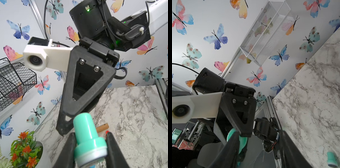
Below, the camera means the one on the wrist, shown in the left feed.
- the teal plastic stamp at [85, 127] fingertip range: 1.8 cm
